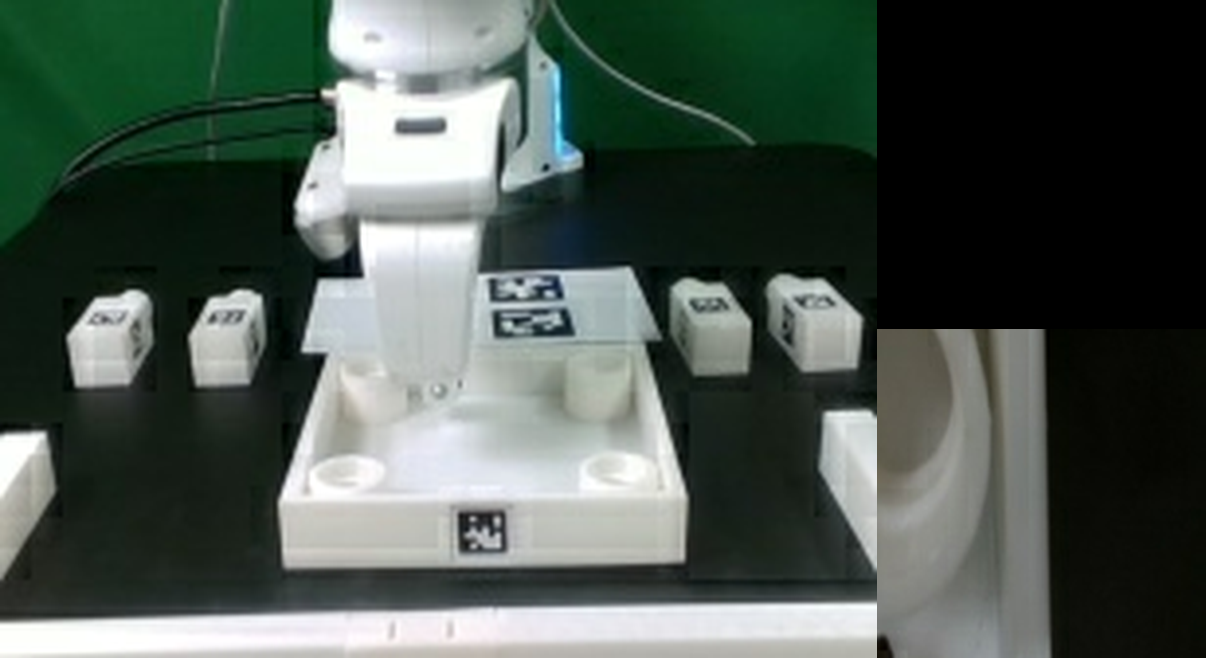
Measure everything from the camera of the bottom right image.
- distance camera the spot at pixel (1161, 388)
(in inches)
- 4.0 inches
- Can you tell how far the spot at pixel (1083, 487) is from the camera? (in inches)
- 4.0 inches
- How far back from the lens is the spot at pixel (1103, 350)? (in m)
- 0.097 meters
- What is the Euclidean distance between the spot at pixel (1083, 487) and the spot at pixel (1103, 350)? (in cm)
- 2.0 centimeters
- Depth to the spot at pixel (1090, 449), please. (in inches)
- 4.0 inches
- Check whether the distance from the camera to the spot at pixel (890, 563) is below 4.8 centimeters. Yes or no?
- no
